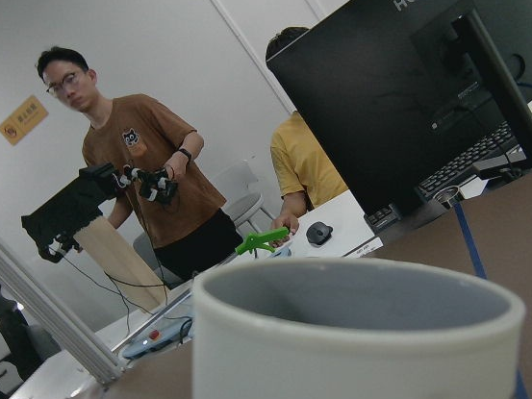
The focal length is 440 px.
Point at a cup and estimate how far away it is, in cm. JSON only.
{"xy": [324, 354], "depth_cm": 8.8}
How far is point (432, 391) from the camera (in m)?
0.090
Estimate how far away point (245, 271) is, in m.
0.151
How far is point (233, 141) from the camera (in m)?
2.744
